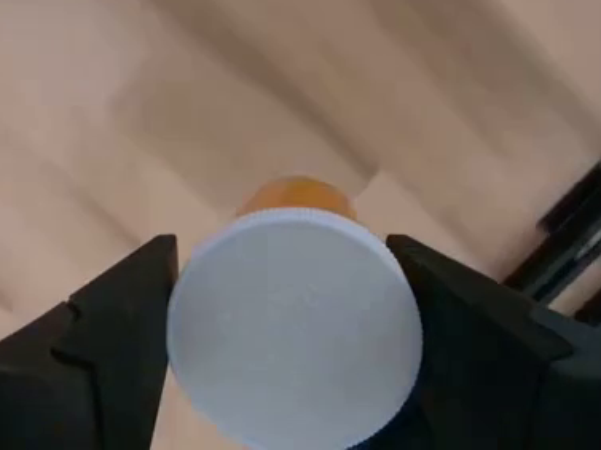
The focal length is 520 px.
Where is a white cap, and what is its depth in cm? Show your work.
Position in the image: (297, 331)
Endpoints: (168, 329), (421, 329)
Apparent size = 421 - 168 = 253 px
Actual size: about 4.3 cm
Distance = focal length * actual size / apparent size = 520 * 4.3 / 253 = 8.8 cm
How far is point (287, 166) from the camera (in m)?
0.324
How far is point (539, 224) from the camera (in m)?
0.339
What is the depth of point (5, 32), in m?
0.304
